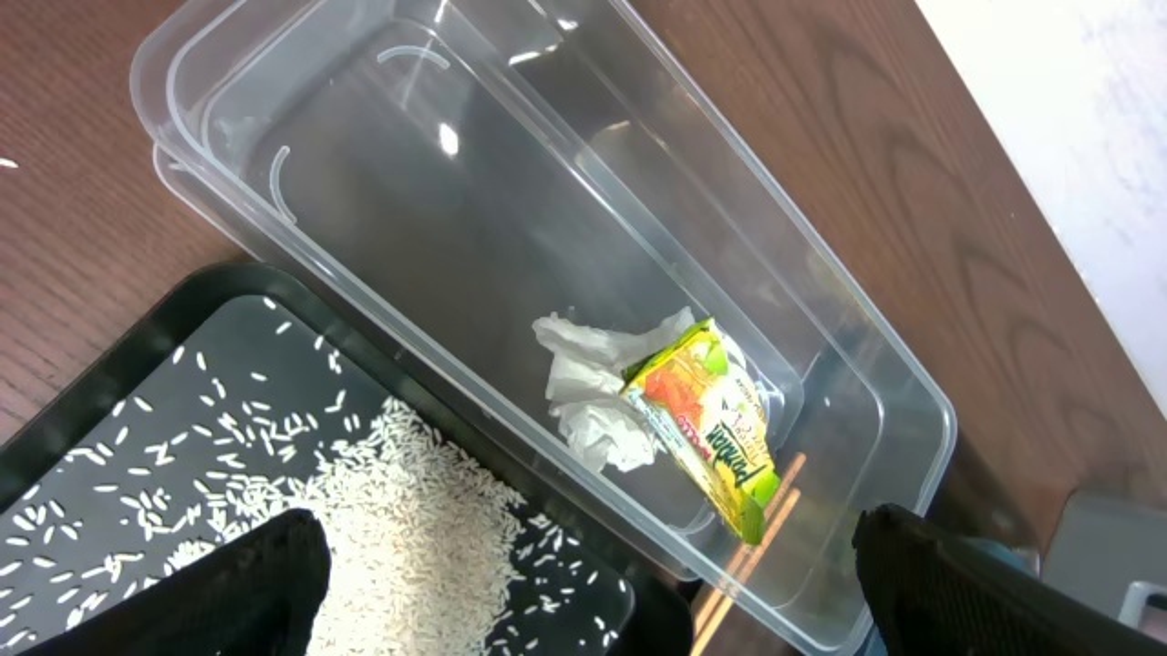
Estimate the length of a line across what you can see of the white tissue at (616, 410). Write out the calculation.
Actual span ≈ 6.3 cm
Edge pixels: (613, 331), (619, 466)
Span in the image = √((619 − 613)² + (466 − 331)²) = 135 px
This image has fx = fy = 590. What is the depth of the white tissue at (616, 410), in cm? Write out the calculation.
Distance from the camera = focal length × actual span ÷ span in the image = 590 × 6.3 ÷ 135 = 27.5 cm
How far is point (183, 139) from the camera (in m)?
0.225
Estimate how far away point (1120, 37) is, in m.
0.378
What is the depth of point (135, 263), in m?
0.221
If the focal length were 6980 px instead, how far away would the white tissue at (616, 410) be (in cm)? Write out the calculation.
Distance from the camera = focal length × actual span ÷ span in the image = 6980 × 6.3 ÷ 135 = 325.7 cm
